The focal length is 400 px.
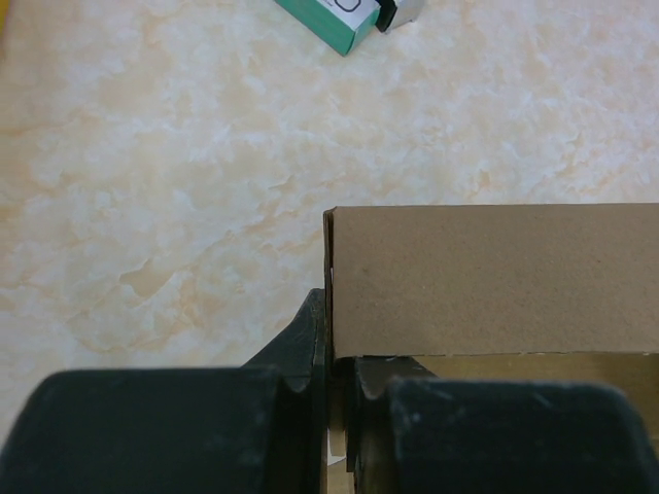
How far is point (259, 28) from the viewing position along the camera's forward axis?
411mm

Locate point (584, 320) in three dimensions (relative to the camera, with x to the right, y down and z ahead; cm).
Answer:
(5.5, 1.6, 8.8)

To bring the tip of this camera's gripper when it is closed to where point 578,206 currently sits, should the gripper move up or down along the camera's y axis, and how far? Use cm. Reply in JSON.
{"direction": "up", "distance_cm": 3.1}

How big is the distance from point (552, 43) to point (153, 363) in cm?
56.8

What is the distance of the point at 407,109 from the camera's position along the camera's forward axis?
43.0cm

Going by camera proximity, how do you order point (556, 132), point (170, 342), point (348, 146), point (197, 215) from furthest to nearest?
point (556, 132), point (348, 146), point (197, 215), point (170, 342)

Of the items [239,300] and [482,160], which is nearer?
[239,300]

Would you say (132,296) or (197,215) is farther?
(197,215)

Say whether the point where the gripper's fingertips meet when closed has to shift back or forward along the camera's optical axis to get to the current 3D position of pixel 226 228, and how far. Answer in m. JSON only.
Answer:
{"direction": "forward", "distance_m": 0.217}

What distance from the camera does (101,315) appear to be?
0.33m

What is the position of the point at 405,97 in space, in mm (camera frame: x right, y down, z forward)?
(76, -162, 432)

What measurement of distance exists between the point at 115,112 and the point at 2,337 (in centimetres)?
20.9

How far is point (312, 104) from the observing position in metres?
0.41

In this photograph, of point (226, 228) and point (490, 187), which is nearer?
point (226, 228)

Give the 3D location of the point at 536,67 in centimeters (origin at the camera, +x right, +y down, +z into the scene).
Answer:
(24.3, -21.7, 47.9)

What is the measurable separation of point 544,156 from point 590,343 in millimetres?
433

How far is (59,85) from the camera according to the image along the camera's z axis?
358 mm

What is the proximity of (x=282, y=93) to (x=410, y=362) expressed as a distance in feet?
1.24

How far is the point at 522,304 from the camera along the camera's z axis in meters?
0.09

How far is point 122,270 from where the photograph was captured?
0.34m

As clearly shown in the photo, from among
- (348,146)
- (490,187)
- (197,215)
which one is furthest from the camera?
(490,187)

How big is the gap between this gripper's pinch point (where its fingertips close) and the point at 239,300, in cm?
22.6

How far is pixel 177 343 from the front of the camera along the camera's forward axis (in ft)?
1.11

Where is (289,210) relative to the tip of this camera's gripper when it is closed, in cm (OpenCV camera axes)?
(-4.3, -5.4, 23.2)

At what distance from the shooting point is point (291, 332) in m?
0.10

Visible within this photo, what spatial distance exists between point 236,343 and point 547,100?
44.3 cm

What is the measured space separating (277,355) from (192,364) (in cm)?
28.5
